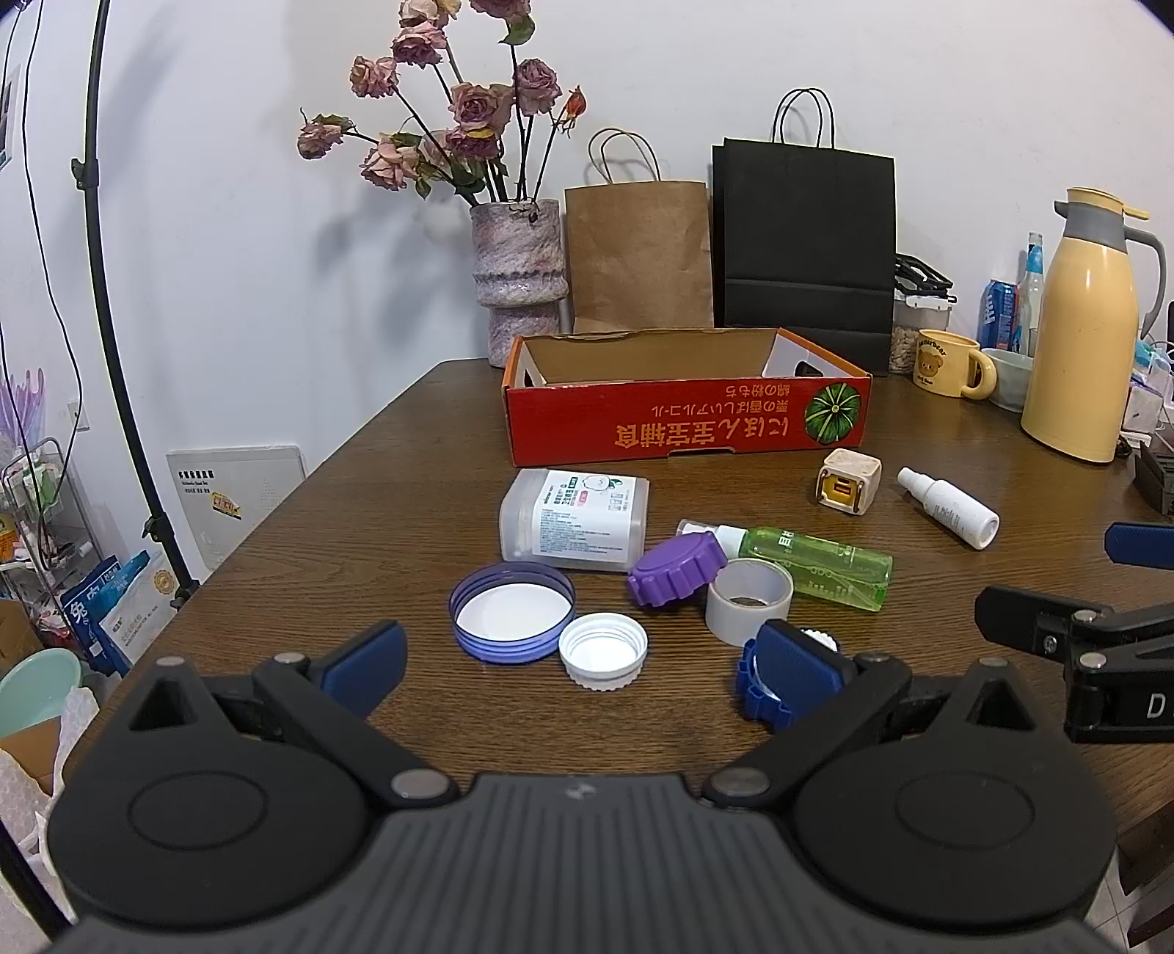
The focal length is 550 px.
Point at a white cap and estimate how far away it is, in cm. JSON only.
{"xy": [604, 652], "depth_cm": 24.9}
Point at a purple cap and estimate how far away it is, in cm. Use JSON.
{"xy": [677, 569], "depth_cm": 26.7}
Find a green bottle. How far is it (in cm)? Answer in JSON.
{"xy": [815, 563], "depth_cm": 27.9}
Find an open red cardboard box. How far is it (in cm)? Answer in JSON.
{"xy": [687, 434], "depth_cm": 45.8}
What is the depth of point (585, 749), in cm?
21.3
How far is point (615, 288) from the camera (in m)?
0.751
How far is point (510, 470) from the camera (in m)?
0.463
